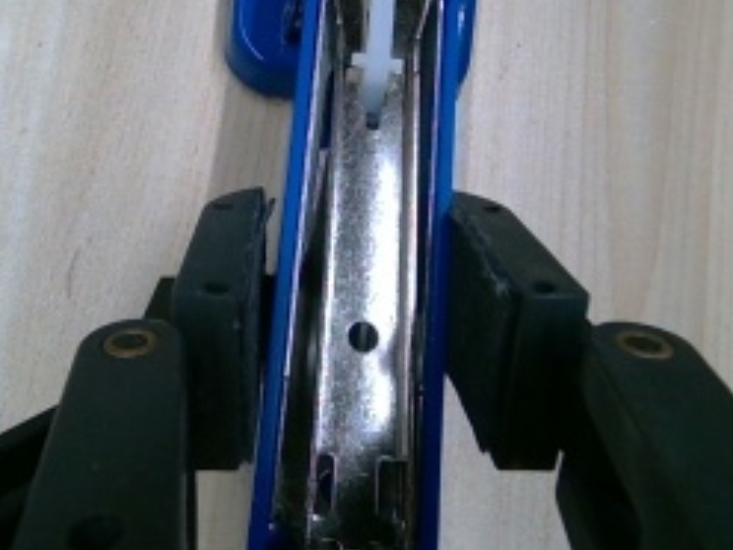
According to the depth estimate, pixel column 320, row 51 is 9.4 cm from the camera.
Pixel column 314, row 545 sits 8.4 cm from the camera.
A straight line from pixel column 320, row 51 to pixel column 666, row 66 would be 9.7 cm long.
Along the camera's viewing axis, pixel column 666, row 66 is 15.3 cm out.
